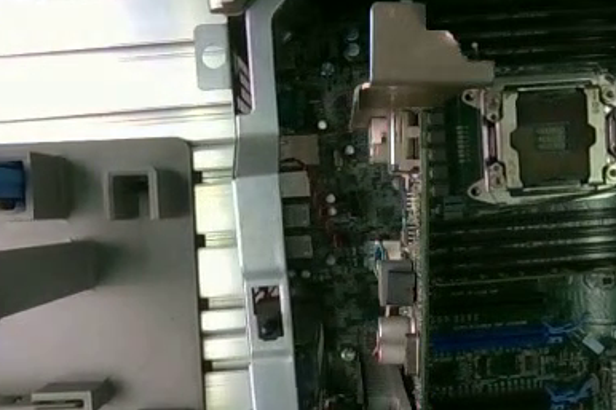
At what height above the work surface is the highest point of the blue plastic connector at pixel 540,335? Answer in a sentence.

It reaches 0.9 inches.

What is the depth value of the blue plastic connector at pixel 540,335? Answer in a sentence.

The camera is 14.9 inches from the blue plastic connector at pixel 540,335.

